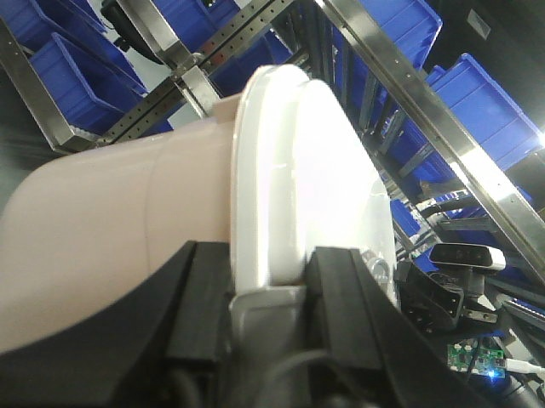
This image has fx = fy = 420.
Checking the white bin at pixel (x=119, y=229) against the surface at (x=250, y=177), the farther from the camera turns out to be the white bin at pixel (x=119, y=229).
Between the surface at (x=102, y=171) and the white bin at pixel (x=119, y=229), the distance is 2.5 centimetres.
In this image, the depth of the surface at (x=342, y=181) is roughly 15.3 centimetres.
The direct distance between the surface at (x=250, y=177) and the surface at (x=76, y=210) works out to 8.3 centimetres.
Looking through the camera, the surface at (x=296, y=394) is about 8.5 centimetres away.
